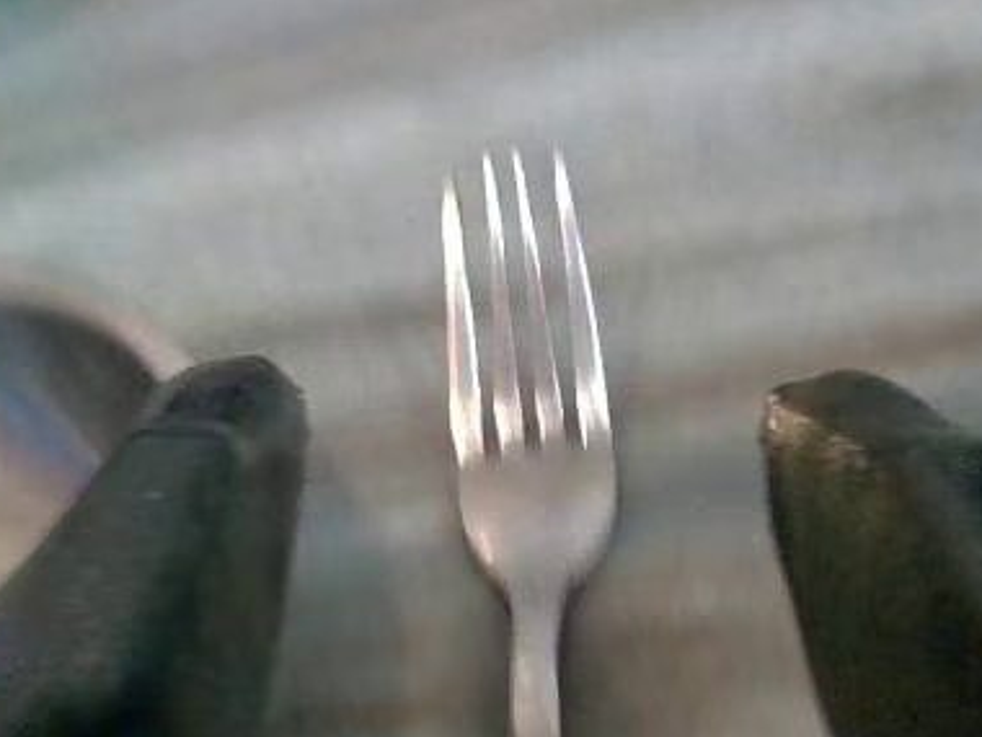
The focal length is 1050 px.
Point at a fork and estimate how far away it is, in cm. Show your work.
Position in the image: (533, 474)
Endpoints: (478, 562), (604, 549)
Apparent span = sqrt((604 - 478)^2 + (562 - 549)^2) = 127 px
Actual span ≈ 1.7 cm
Depth = focal length * actual span / apparent span = 1050 * 1.7 / 127 = 14.1 cm
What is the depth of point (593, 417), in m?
0.159
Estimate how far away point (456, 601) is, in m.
0.139
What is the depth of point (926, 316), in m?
0.160
